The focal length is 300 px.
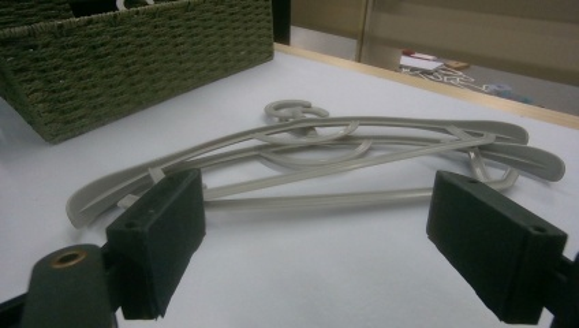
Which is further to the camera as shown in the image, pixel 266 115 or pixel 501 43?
pixel 501 43

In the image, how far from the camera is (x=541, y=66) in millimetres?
1316

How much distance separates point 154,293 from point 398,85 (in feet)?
1.50

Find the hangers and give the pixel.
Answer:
(342, 157)

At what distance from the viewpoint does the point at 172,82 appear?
417 mm

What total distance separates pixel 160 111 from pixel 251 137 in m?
0.17

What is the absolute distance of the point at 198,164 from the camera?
298mm

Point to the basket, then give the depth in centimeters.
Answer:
(137, 62), 37.1 centimeters

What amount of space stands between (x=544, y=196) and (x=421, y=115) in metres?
0.16

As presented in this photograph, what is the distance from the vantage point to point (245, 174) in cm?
29.2

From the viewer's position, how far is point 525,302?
2.75 inches

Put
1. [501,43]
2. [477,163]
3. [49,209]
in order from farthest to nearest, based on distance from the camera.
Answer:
[501,43] → [477,163] → [49,209]

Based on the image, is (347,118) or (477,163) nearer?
(477,163)

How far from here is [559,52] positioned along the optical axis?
4.117 feet

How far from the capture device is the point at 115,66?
0.35 metres

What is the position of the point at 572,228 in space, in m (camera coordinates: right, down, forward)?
(0.223, 0.051, 0.232)

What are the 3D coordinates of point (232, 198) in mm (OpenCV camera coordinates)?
(-50, 31, 263)

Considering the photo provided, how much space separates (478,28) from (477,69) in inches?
35.61

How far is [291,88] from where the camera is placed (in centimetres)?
44.9
